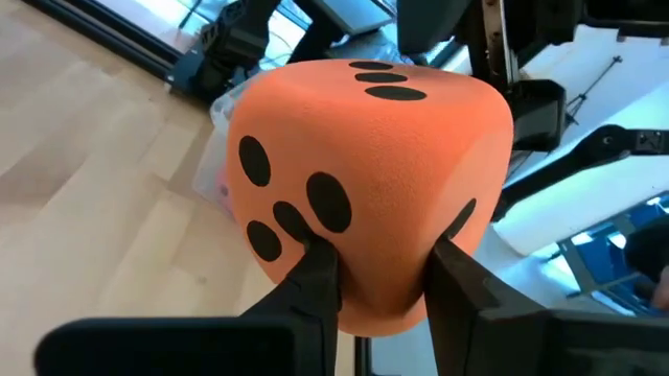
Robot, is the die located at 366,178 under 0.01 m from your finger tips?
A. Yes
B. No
B
